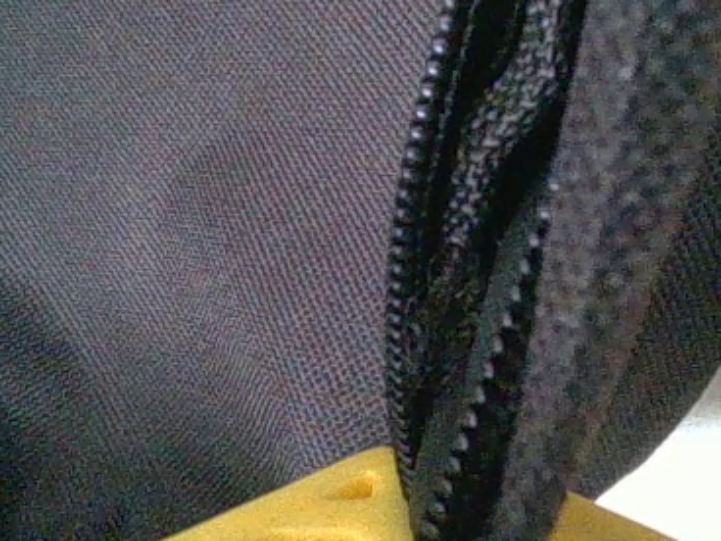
(1) From the viewpoint of this shot, is the point at 269,169 under 7 centimetres away?
Solution: No.
(2) Report the depth value at the point at 149,228.
Solution: 14.5 centimetres.
(3) Looking at this photo, what's the depth of the point at 322,149?
Solution: 13.1 centimetres.
(4) What's the z-distance of the point at 383,147 from the camera?
Solution: 12.5 centimetres.
